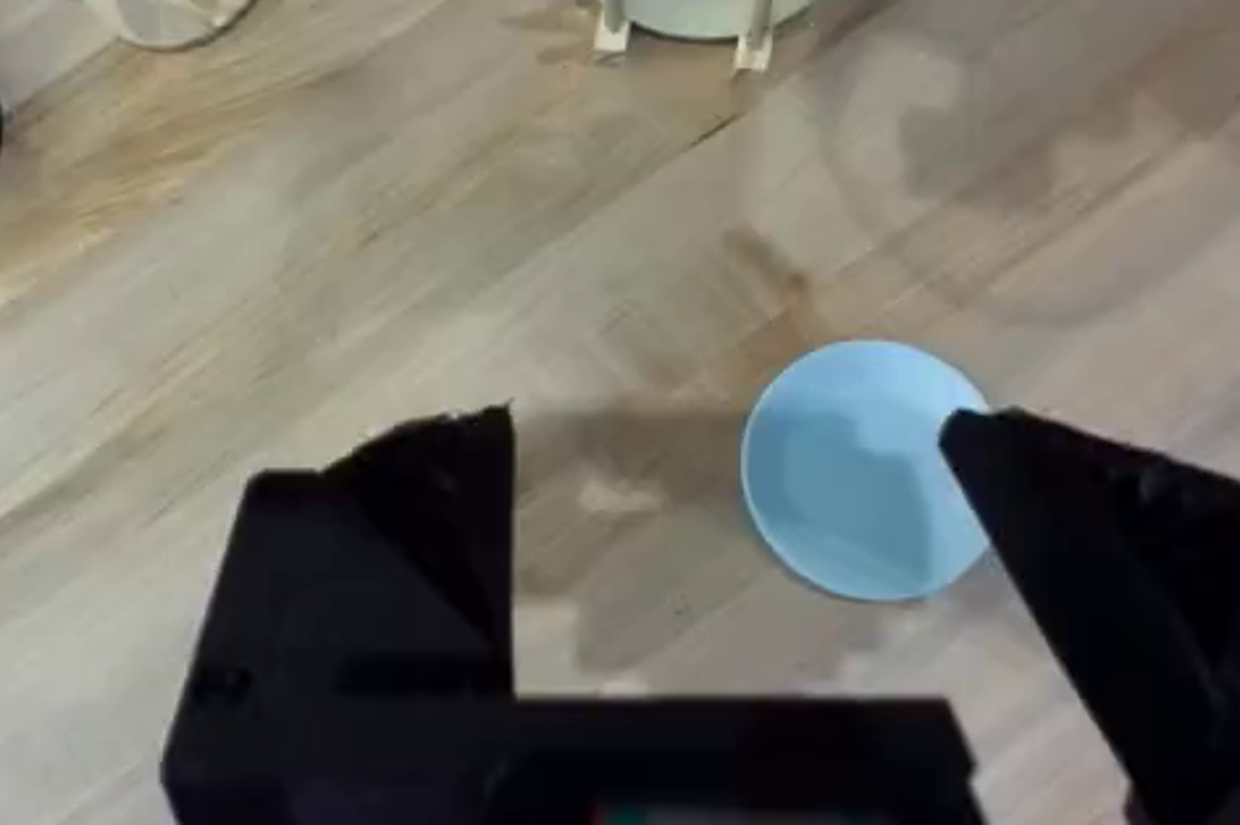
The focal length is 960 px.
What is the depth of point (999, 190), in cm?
44.6
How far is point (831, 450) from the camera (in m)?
0.429
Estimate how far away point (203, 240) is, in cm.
48.1
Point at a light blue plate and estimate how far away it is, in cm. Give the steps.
Location: (863, 511)
Edge pixels: (861, 342), (865, 597)
Span in pixels = √((865 − 861)² + (597 − 342)²) = 255 px
Real span ≈ 11.2 cm
Distance = focal length × real span / span in pixels = 960 × 11.2 / 255 = 42.2 cm
